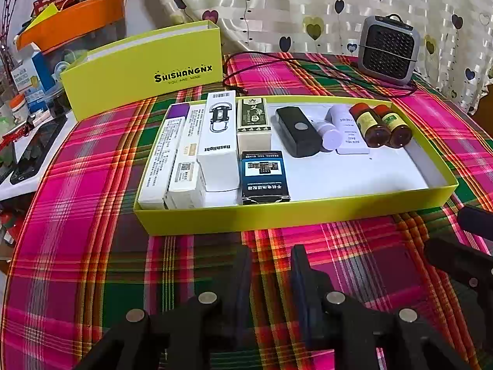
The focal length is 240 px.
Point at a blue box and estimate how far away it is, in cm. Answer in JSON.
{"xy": [264, 176], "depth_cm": 19.1}
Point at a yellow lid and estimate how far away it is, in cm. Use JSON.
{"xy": [145, 70], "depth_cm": 30.1}
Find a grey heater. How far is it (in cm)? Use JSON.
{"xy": [389, 49], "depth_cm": 36.6}
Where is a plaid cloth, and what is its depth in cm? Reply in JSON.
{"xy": [78, 188], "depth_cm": 20.5}
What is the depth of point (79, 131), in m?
0.279
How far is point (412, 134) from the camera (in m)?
0.243
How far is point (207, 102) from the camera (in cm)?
22.4
